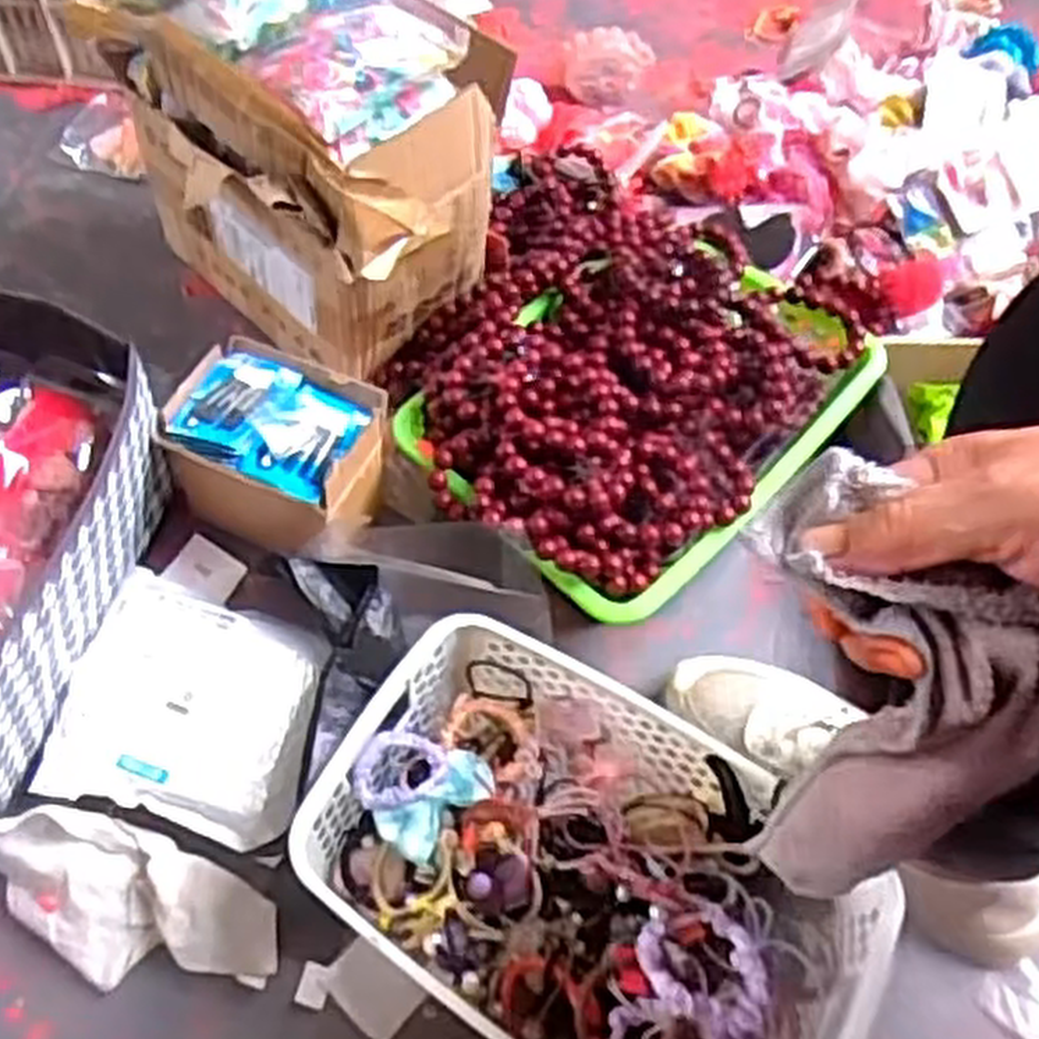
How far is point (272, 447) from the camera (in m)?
0.728
